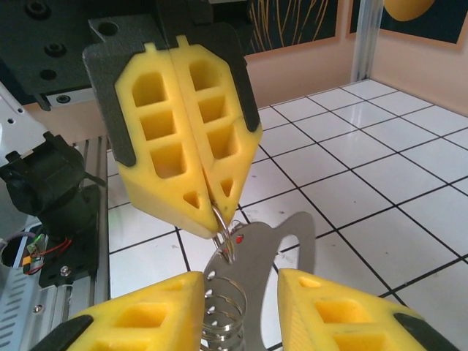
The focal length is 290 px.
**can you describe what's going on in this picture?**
a pair of yellow gripper fingers on a black mount is reaching down from the top and holding the end of a thin metal wire, next to a flat grey metal piece with curved edges. two more yellow fingers poke in from the bottom edge, near a metal coil. behind it all is a white tiled surface with dark lines, and some robot hardware sits on the left.

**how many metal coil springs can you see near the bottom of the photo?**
just one

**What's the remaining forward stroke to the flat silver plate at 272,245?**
2.9 cm.

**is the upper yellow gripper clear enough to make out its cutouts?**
yes, it's clear enough to see the cutouts in both fingers.

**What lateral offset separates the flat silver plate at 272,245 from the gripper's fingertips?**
1.4 cm right.

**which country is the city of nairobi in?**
nairobi is in kenya.

